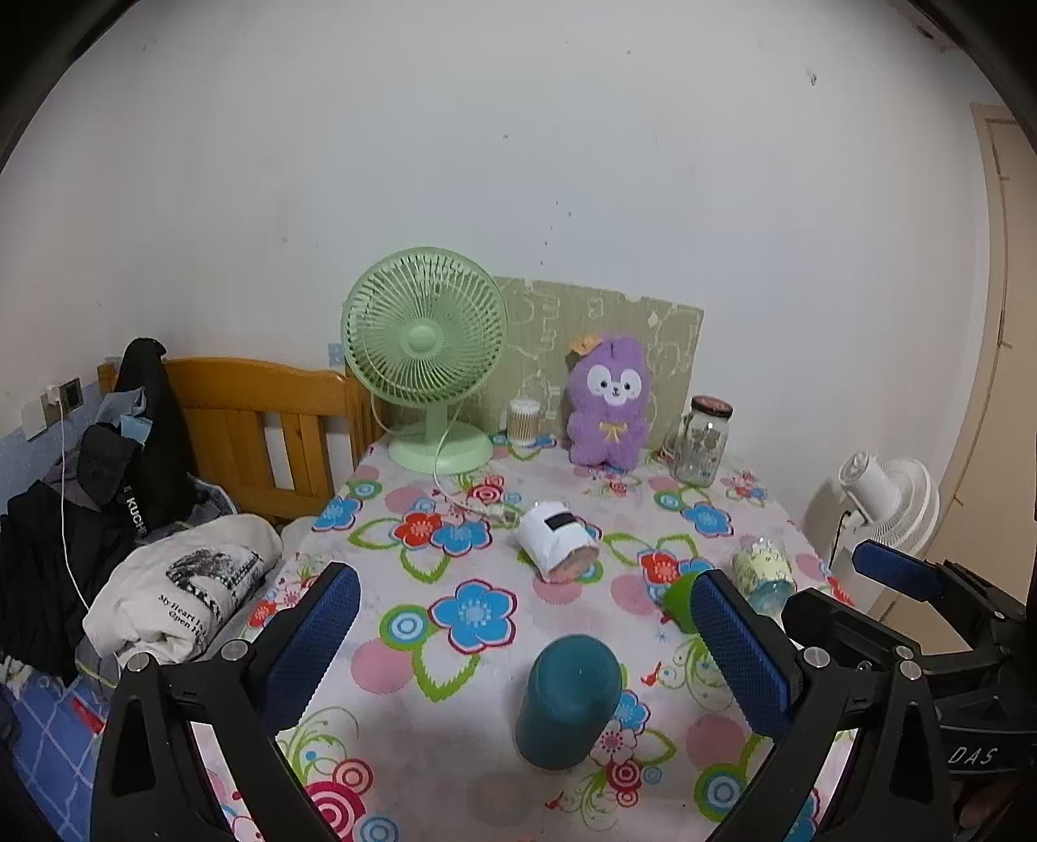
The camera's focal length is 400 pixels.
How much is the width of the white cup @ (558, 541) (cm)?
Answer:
6.8 cm
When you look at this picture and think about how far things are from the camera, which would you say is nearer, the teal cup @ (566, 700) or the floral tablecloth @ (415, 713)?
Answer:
The teal cup
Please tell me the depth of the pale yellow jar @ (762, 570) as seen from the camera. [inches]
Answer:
14.0 in
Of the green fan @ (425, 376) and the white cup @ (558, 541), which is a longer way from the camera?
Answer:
The green fan
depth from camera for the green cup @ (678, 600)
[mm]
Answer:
351 mm
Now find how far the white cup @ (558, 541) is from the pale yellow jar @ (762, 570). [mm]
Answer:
225 mm
